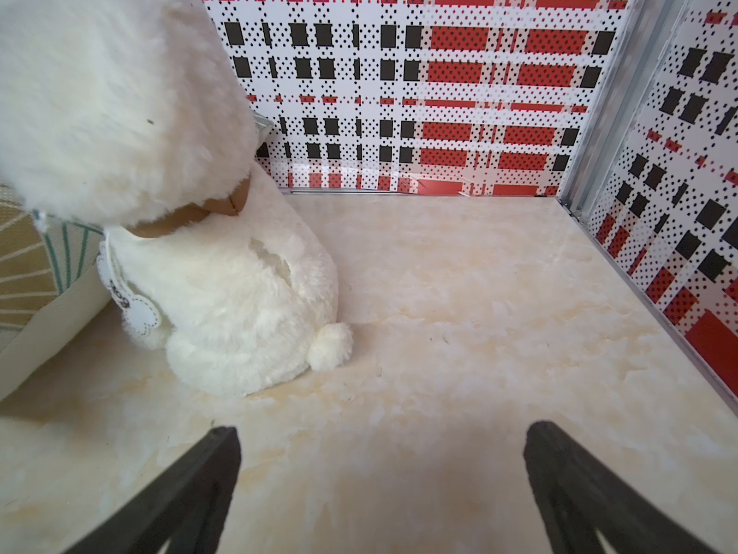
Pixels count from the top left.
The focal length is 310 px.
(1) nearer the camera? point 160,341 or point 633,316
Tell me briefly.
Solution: Looks like point 160,341.
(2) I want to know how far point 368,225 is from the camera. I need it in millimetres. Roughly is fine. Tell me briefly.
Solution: Looks like 391 millimeters.
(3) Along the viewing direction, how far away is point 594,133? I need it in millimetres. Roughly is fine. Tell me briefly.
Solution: 406 millimeters, roughly.
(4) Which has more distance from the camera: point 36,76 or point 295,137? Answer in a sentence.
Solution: It would be point 295,137.
